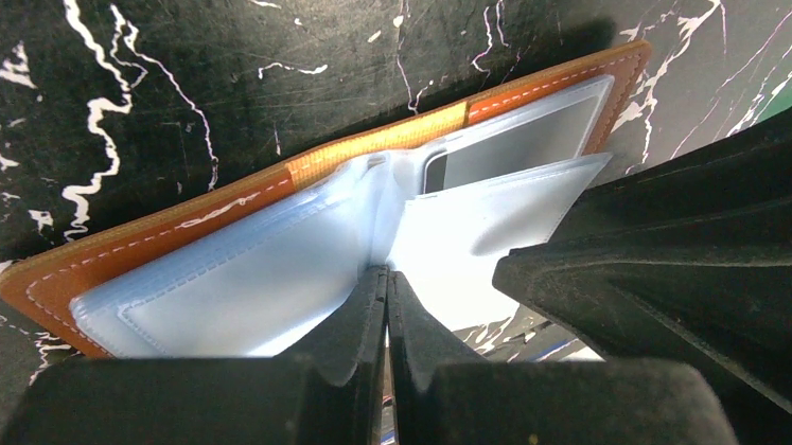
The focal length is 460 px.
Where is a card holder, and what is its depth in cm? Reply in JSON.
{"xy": [229, 297], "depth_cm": 10.4}
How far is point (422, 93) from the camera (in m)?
0.104
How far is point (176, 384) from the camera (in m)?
0.032
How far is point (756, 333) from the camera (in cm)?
10.2
